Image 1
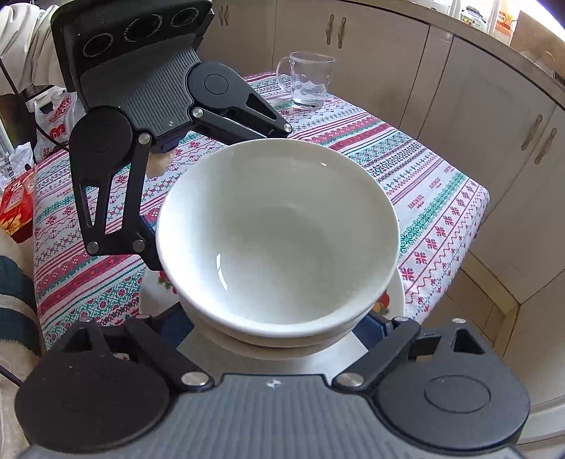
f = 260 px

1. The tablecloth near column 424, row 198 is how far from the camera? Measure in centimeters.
Seen from the camera, the tablecloth near column 424, row 198 lies at a depth of 30.1 cm.
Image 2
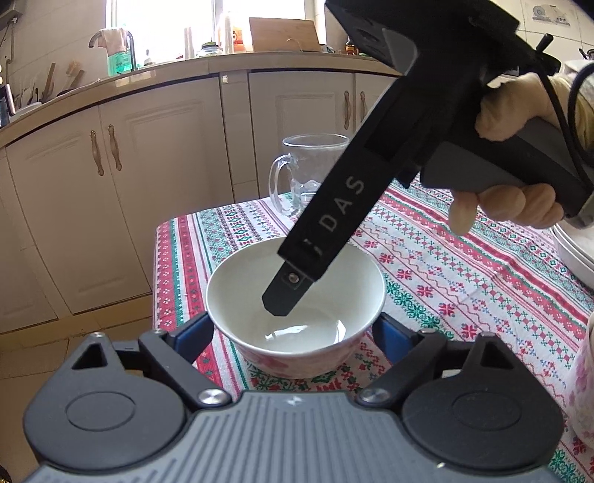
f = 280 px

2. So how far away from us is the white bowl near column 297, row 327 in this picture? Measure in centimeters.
Seen from the camera, the white bowl near column 297, row 327 lies at a depth of 18.4 cm.
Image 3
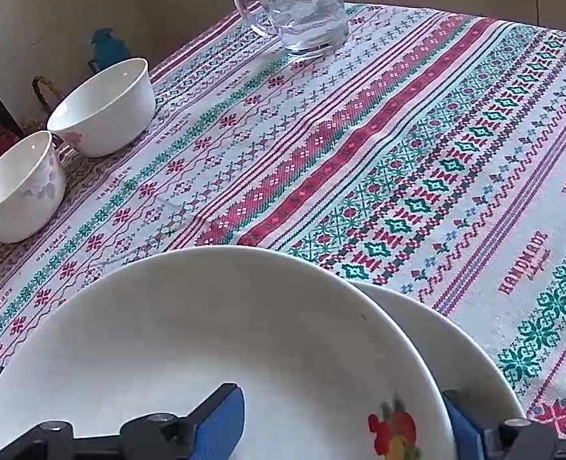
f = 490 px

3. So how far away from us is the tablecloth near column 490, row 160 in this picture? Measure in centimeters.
From the lens, the tablecloth near column 490, row 160 is about 26.1 cm away.
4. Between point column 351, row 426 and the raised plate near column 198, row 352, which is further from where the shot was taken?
Of the raised plate near column 198, row 352 and point column 351, row 426, the one farther from the camera is the raised plate near column 198, row 352.
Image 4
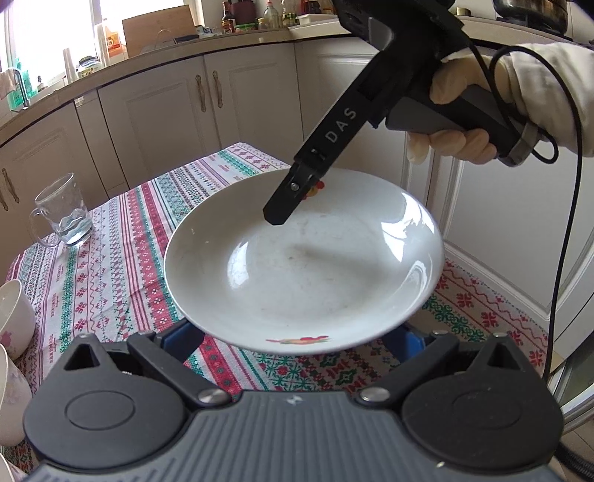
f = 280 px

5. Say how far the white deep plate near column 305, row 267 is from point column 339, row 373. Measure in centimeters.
Between the white deep plate near column 305, row 267 and point column 339, row 373, the distance is 7.7 cm.
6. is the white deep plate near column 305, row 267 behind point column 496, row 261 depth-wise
No.
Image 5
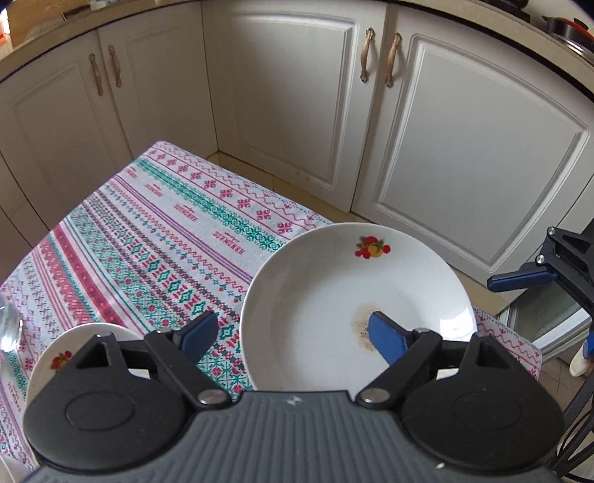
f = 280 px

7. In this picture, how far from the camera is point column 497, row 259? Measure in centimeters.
The camera sees point column 497, row 259 at a depth of 67.3 cm.
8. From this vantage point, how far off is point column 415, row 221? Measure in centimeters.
The distance from the camera to point column 415, row 221 comes out to 79.2 cm.
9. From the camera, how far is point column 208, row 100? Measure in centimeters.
From the viewpoint of this photo, point column 208, row 100 is 92.8 cm away.
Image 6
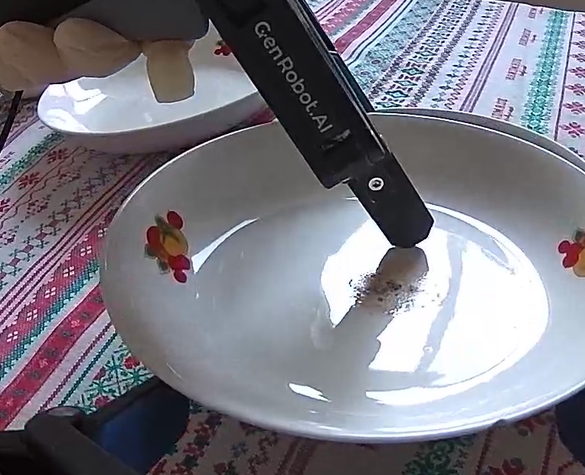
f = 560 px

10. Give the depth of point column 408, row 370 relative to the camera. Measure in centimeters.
From where the picture was taken, point column 408, row 370 is about 14.6 cm away.
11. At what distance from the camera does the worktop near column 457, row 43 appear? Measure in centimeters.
The worktop near column 457, row 43 appears at a camera distance of 42.3 cm.
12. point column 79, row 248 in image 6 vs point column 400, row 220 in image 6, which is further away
Looking at point column 79, row 248 in image 6 and point column 400, row 220 in image 6, the one further back is point column 79, row 248 in image 6.
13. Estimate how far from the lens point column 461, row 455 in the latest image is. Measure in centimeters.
Point column 461, row 455 in the latest image is at a depth of 17.1 cm.
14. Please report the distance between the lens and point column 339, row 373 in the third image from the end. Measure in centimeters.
The image puts point column 339, row 373 in the third image from the end at a depth of 17.3 cm.
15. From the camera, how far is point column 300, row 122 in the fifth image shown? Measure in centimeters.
The distance from the camera to point column 300, row 122 in the fifth image shown is 78.3 cm.
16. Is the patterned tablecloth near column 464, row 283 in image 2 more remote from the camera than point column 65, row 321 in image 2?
No.
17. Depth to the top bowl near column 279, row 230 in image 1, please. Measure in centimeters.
The estimated depth of the top bowl near column 279, row 230 in image 1 from the camera is 14.5 cm.
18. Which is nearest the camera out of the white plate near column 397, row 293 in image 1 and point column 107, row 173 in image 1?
Measured from the camera, the closer of the white plate near column 397, row 293 in image 1 and point column 107, row 173 in image 1 is point column 107, row 173 in image 1.
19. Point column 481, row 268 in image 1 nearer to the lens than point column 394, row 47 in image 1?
No.
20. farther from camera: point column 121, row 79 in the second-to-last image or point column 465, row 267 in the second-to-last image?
Of the pair point column 121, row 79 in the second-to-last image and point column 465, row 267 in the second-to-last image, the one farther out is point column 465, row 267 in the second-to-last image.
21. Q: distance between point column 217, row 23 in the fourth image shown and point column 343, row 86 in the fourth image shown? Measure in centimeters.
distance from point column 217, row 23 in the fourth image shown to point column 343, row 86 in the fourth image shown is roughly 83.5 cm
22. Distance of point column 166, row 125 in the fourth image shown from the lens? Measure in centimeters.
Point column 166, row 125 in the fourth image shown has a depth from the camera of 82.4 cm.
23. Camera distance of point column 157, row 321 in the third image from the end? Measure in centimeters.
The distance between the lens and point column 157, row 321 in the third image from the end is 22.1 cm.
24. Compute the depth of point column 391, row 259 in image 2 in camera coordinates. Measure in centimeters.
In camera coordinates, point column 391, row 259 in image 2 has a depth of 26.5 cm.
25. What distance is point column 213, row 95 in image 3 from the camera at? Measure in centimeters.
The scene depth at point column 213, row 95 in image 3 is 44.2 cm.
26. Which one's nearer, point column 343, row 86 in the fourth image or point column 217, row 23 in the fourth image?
Of point column 343, row 86 in the fourth image and point column 217, row 23 in the fourth image, the one in front from the camera's view is point column 343, row 86 in the fourth image.
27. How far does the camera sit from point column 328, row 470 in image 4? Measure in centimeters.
From where the picture was taken, point column 328, row 470 in image 4 is about 3.8 cm away.
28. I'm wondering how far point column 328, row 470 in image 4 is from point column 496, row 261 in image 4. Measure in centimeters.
Measured in 3D, the distance from point column 496, row 261 in image 4 to point column 328, row 470 in image 4 is 82.6 cm.
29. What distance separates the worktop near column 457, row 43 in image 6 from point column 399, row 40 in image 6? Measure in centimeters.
The actual distance between the worktop near column 457, row 43 in image 6 and point column 399, row 40 in image 6 is close to 4.7 cm.
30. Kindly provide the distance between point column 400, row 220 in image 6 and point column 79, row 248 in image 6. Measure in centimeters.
The straight-line distance between point column 400, row 220 in image 6 and point column 79, row 248 in image 6 is 18.1 cm.
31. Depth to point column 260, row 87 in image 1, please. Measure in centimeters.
The camera is separated from point column 260, row 87 in image 1 by 49.3 cm.
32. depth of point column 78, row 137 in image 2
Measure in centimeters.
The z-distance from the camera to point column 78, row 137 in image 2 is 57.2 cm.
